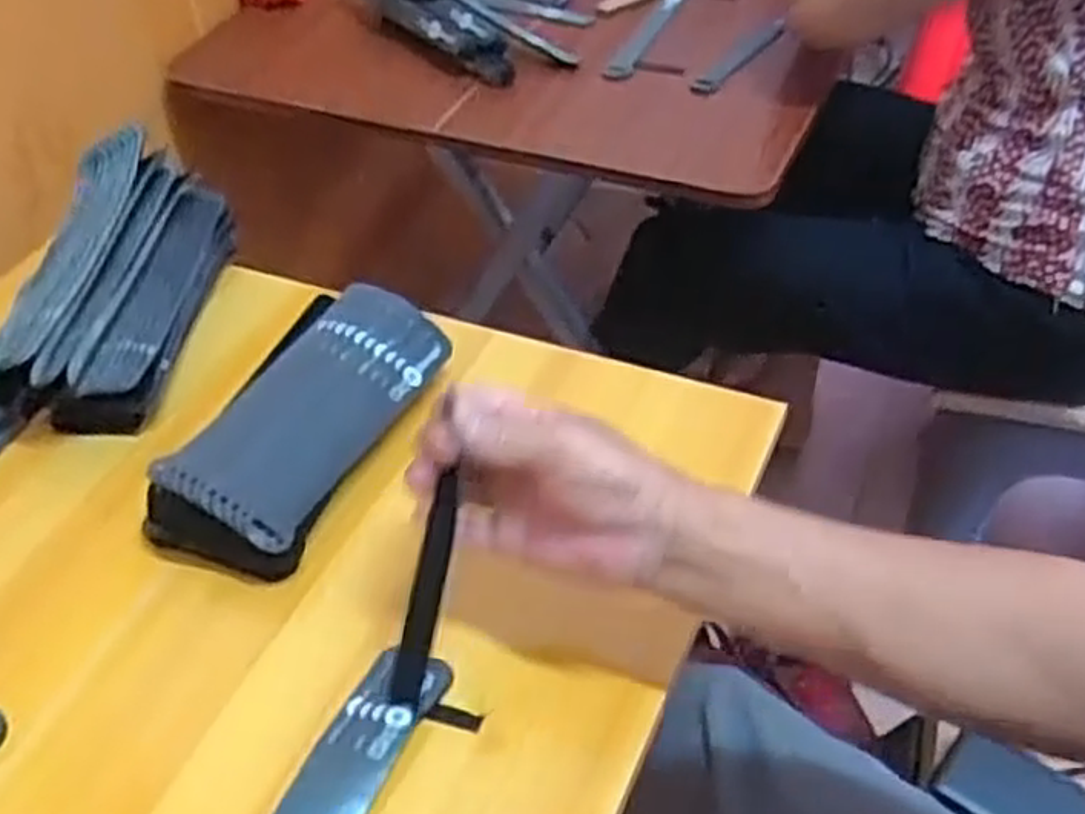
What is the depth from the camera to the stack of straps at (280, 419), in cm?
63.6
